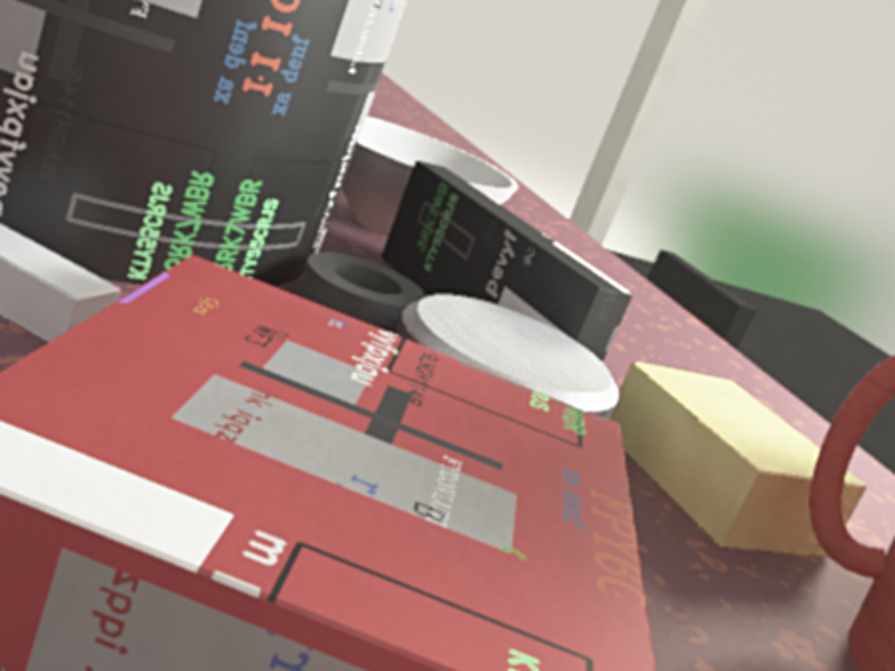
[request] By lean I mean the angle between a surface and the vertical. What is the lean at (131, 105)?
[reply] 0 degrees.
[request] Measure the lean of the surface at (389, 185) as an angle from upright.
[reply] 34 degrees.
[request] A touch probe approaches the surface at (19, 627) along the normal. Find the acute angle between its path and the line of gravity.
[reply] 90 degrees.
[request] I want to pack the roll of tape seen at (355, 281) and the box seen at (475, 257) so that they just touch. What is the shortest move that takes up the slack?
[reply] 3.3 cm.
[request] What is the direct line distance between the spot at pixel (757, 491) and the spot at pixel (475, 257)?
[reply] 17.7 cm.
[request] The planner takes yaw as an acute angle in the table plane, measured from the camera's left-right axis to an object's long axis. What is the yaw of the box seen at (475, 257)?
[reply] 59 degrees.
